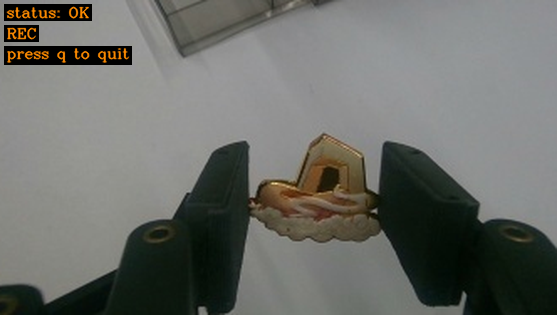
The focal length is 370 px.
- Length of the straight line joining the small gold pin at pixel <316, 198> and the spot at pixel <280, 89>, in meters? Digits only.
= 0.135
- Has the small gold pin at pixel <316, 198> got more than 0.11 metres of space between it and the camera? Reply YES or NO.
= NO
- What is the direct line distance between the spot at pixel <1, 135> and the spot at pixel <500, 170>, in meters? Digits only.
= 0.268
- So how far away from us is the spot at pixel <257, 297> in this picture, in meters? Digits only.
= 0.167
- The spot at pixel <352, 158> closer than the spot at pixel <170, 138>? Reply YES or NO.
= YES
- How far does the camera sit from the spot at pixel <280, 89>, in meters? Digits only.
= 0.210
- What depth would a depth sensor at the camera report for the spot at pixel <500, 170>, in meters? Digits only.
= 0.198
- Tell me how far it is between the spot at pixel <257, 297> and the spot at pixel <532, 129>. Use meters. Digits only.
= 0.180
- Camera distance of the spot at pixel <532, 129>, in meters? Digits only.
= 0.209
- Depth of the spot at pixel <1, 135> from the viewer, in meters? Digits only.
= 0.190
